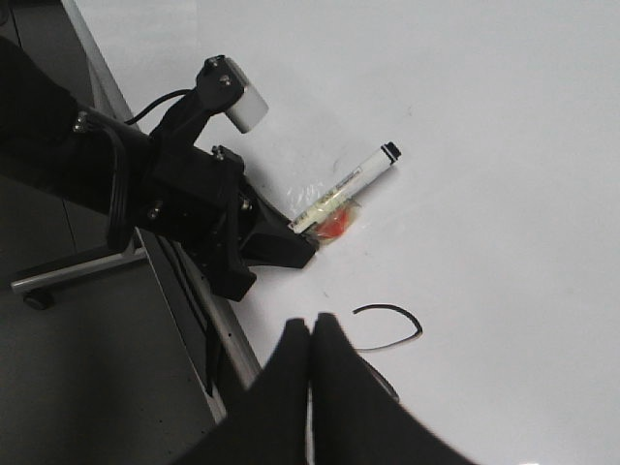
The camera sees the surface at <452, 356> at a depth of 301 millimeters.
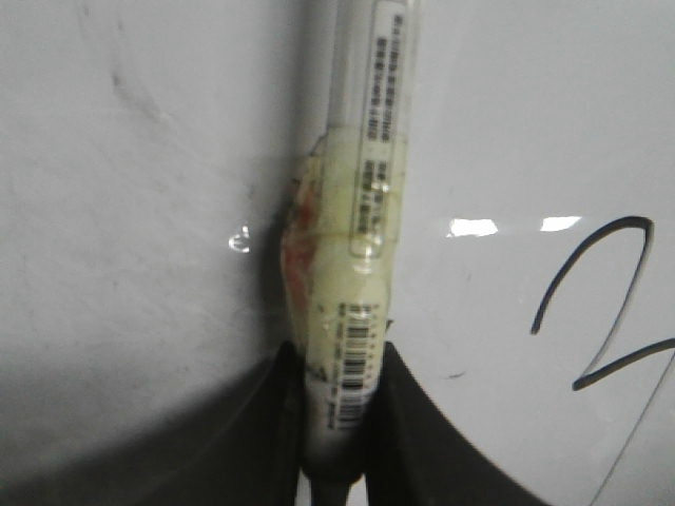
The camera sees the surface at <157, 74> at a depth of 105 millimeters.
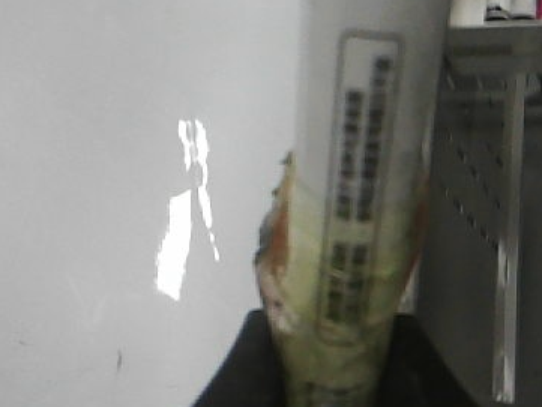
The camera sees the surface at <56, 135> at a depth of 246 millimeters.
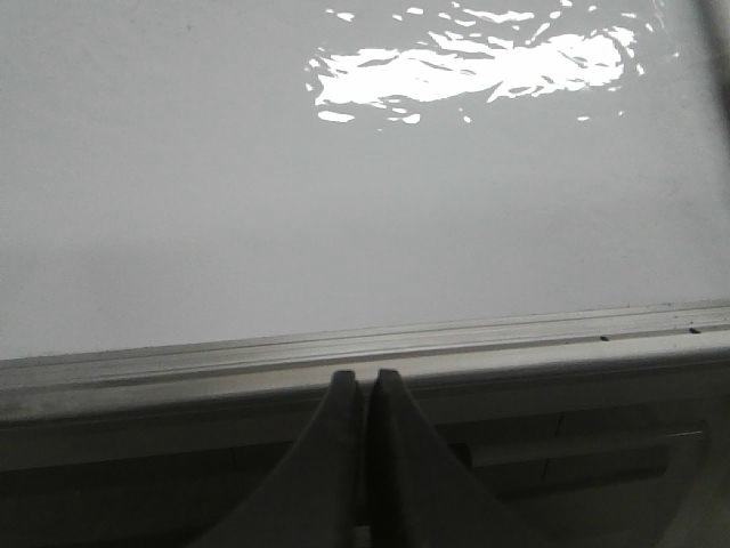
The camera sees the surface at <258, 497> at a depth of 71 millimeters.
